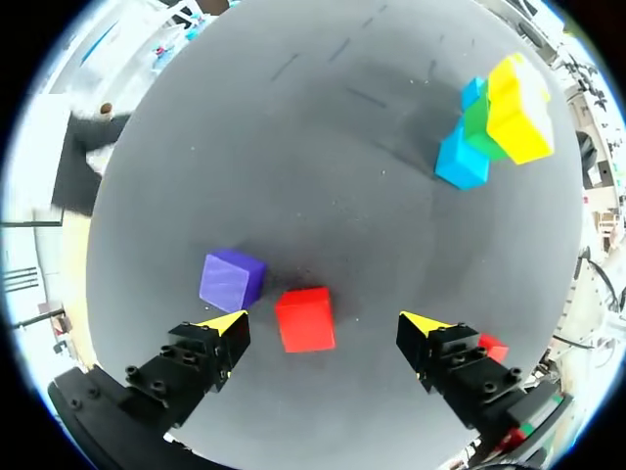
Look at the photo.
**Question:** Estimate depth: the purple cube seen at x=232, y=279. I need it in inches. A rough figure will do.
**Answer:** 4

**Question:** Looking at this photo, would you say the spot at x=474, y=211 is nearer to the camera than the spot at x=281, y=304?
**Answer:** No.

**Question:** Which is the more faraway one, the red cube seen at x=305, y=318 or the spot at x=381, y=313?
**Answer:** spot at x=381, y=313

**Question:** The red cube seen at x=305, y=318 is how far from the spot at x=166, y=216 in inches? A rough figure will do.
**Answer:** 6

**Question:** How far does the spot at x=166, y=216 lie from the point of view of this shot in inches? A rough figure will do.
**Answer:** 5

